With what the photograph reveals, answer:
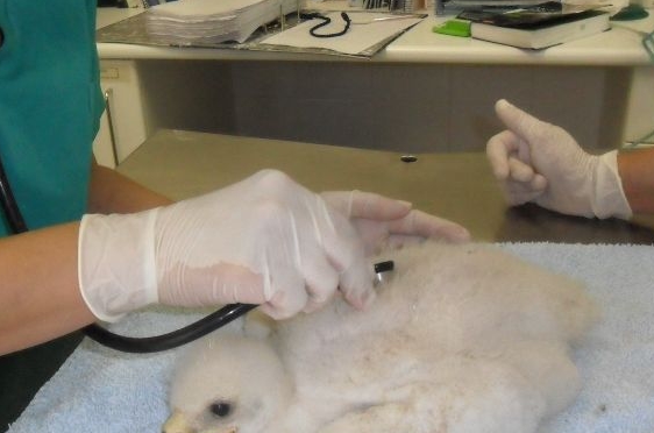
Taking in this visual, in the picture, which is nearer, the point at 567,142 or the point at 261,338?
the point at 261,338

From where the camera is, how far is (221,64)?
2.65 meters

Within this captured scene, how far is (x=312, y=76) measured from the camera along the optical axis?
266 centimetres

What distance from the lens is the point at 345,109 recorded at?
270 cm

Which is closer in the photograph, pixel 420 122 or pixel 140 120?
pixel 140 120

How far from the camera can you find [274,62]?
2.67 m

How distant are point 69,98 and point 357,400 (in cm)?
54

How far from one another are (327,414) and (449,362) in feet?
0.45

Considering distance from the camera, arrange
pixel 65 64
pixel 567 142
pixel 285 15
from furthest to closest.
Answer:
pixel 285 15 → pixel 567 142 → pixel 65 64

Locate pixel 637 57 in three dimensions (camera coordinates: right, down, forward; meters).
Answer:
(0.67, -0.34, 1.75)

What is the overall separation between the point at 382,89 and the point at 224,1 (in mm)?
762

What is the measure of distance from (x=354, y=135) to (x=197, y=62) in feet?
2.02

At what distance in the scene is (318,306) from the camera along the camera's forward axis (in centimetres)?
83

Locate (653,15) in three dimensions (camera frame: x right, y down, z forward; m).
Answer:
(0.81, -0.50, 2.03)

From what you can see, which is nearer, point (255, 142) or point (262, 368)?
point (262, 368)

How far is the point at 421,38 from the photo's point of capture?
76.1 inches

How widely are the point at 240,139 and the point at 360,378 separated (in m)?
0.96

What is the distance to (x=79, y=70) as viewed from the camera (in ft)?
3.44

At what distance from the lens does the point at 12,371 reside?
3.06ft

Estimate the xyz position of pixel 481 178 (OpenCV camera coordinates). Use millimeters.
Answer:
(278, -69, 1455)

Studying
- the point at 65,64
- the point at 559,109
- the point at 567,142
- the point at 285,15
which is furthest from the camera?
the point at 559,109

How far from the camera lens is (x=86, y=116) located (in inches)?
41.9

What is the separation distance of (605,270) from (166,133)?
1017 millimetres
